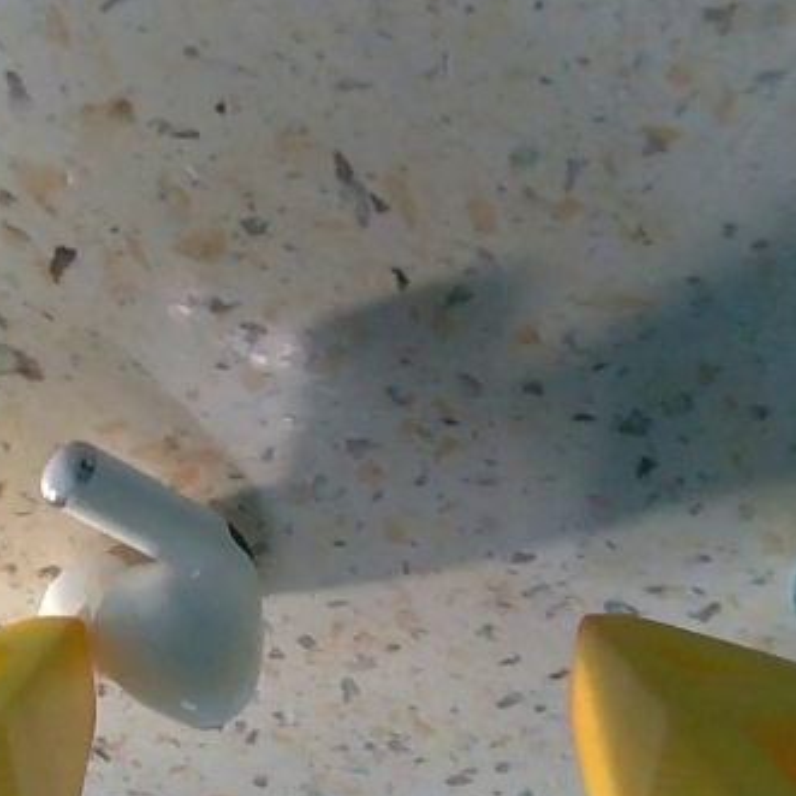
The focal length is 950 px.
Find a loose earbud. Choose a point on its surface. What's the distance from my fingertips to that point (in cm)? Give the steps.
Where the fingertips would meet: at (332, 664), depth ≈ 9.3 cm
Loose earbud: at (159, 602), depth ≈ 8.6 cm
Forward = object depth − fingertip depth = 8.6 − 9.3 = -0.7 cm
Right of the fingertips ≈ -1.6 cm
Down from the fingertips ≈ -0.8 cm
Total distance = √(forward² + right² + down²) = √((-0.7)² + (-1.6)² + (-0.8)²) = 1.9 cm
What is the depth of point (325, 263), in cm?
8.2
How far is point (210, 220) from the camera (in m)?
0.08
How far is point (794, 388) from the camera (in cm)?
9.0
